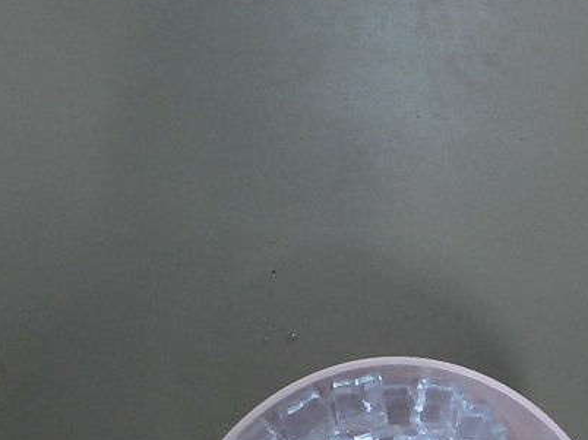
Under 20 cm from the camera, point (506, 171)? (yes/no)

no

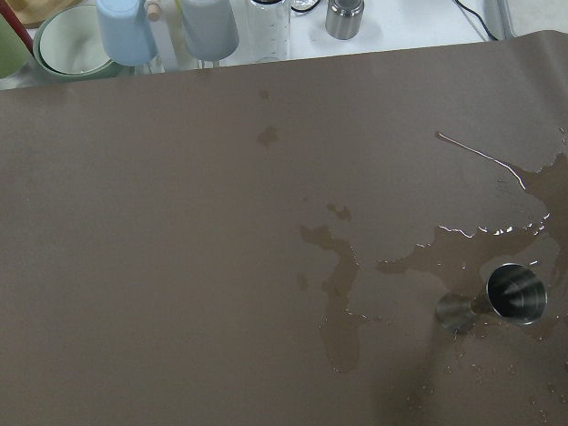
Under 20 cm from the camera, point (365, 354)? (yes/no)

no

